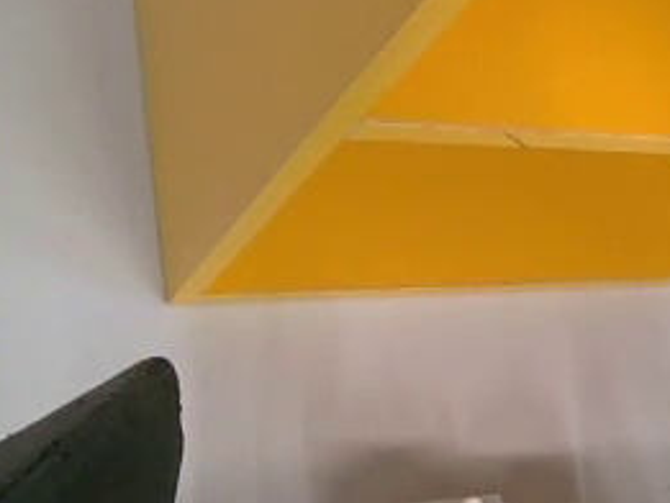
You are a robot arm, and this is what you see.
Question: How much distance separates the camera from pixel <450, 211> in cm? A rough figure will do.
Answer: Around 53 centimetres.

Question: For pixel <619, 50> and pixel <8, 452>, how much farther from the camera is the first in cm? A rough figure will do.
Answer: Around 24 centimetres.

Question: How far is pixel <471, 491> from where the picture was taken in cm? A rough figure will do.
Answer: Around 49 centimetres.

